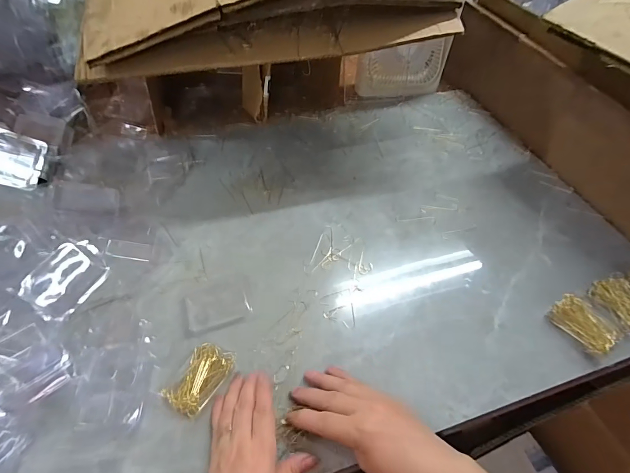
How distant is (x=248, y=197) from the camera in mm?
564

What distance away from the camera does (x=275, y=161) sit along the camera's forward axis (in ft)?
2.063

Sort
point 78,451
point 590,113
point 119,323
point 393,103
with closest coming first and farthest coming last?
1. point 78,451
2. point 119,323
3. point 590,113
4. point 393,103

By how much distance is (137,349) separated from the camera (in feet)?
1.324

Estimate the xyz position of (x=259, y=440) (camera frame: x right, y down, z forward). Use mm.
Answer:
(-50, 185, 312)

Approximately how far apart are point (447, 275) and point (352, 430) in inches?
10.29

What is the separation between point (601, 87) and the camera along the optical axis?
1.804 ft

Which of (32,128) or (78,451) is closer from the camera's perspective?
(78,451)

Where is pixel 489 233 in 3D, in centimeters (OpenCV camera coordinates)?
(27.3, -0.4, 54.2)

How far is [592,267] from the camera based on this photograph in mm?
485

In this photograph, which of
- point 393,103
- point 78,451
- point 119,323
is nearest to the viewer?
point 78,451

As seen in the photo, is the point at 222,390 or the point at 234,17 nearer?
the point at 222,390

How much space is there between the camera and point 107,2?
0.476m

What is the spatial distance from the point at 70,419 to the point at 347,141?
22.67 inches

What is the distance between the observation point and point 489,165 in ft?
2.091

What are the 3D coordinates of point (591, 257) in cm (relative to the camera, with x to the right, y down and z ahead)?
(39.7, 3.0, 49.8)

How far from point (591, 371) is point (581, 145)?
387 millimetres

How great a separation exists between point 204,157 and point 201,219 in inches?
6.08

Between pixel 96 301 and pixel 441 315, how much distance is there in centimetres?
43.9

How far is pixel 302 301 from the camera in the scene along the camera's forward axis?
1.468 ft

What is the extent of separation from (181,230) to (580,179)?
68.1cm

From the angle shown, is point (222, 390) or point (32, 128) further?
point (32, 128)

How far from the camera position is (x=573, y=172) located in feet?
2.044
